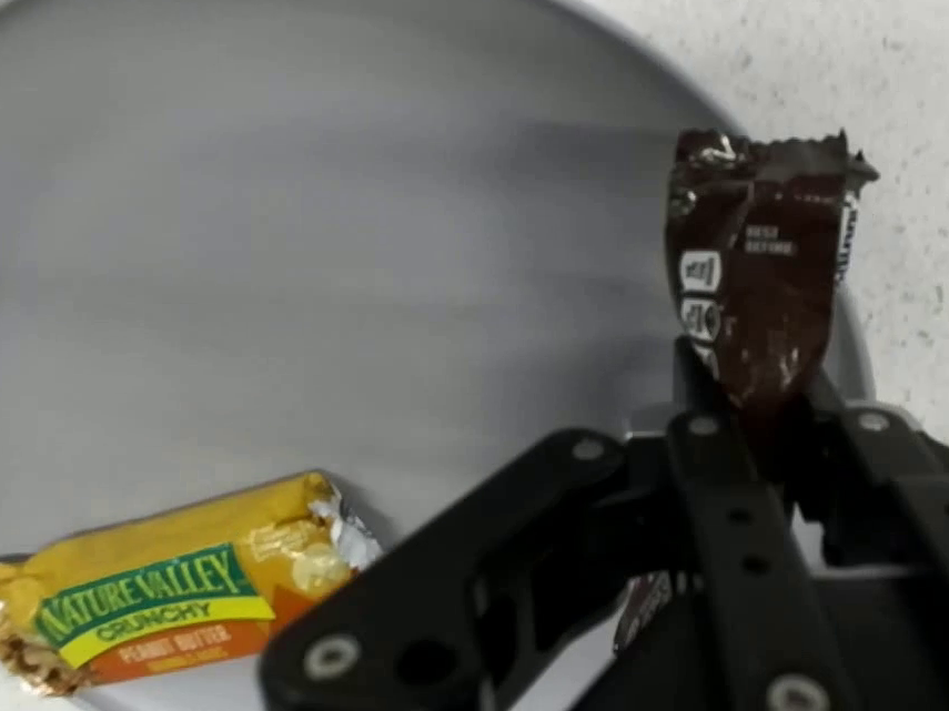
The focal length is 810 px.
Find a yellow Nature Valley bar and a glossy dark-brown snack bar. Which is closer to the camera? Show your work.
Yellow Nature Valley bar: pixel (165, 590), depth ≈ 21.2 cm
Glossy dark-brown snack bar: pixel (767, 258), depth ≈ 13.0 cm
Comparison: 13.0 < 21.2
Answer: glossy dark-brown snack bar
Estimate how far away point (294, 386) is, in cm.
21.5
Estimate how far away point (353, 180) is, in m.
0.190
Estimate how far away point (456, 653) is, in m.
0.084
